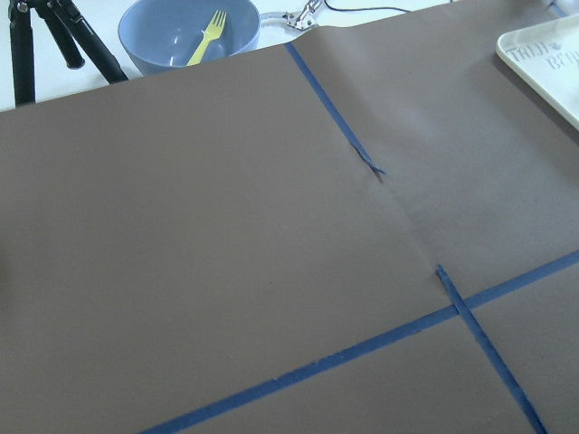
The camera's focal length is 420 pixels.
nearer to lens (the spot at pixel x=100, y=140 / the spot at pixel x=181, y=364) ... the spot at pixel x=181, y=364
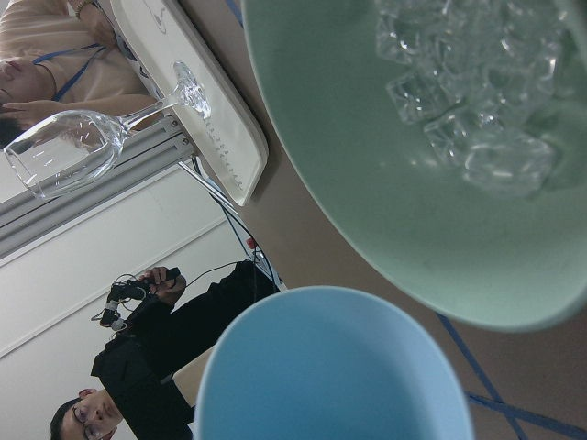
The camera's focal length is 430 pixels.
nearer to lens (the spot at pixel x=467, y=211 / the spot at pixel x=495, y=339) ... the spot at pixel x=467, y=211
